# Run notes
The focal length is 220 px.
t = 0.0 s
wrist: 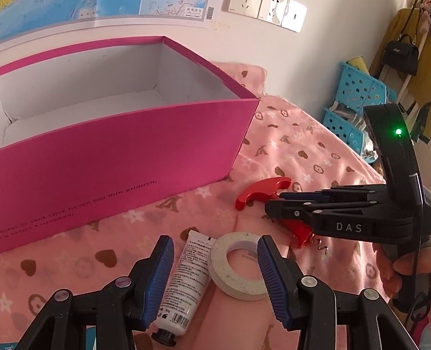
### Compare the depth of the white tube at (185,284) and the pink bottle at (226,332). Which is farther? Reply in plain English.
For the white tube at (185,284) versus the pink bottle at (226,332), the deeper object is the white tube.

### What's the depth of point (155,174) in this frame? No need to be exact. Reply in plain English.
In this image, the depth of point (155,174) is roughly 18 cm.

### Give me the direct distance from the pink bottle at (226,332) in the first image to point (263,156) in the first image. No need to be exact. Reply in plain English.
The pink bottle at (226,332) in the first image and point (263,156) in the first image are 23 cm apart.

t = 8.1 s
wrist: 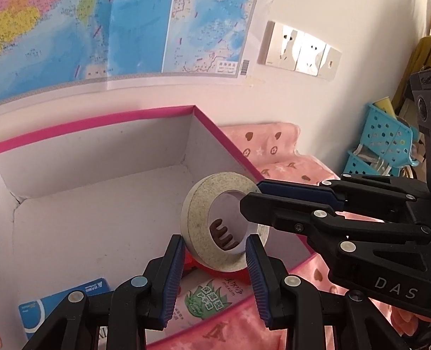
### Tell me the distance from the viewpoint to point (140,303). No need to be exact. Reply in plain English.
Point (140,303) lies at roughly 7 cm from the camera.

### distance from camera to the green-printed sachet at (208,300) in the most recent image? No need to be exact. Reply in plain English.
Looking through the camera, the green-printed sachet at (208,300) in the most recent image is about 18 cm away.

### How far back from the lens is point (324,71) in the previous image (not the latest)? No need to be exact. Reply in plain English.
From the lens, point (324,71) in the previous image (not the latest) is about 66 cm away.

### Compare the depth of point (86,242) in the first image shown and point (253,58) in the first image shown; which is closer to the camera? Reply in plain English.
In the comparison between point (86,242) in the first image shown and point (253,58) in the first image shown, the closer to the camera is point (86,242) in the first image shown.

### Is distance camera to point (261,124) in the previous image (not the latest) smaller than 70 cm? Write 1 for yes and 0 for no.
1

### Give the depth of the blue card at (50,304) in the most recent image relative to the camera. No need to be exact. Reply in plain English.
The camera is separated from the blue card at (50,304) in the most recent image by 13 cm.

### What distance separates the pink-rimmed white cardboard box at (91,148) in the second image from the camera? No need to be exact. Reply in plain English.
Seen from the camera, the pink-rimmed white cardboard box at (91,148) in the second image lies at a depth of 25 cm.

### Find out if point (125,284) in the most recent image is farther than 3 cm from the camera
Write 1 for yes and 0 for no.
1

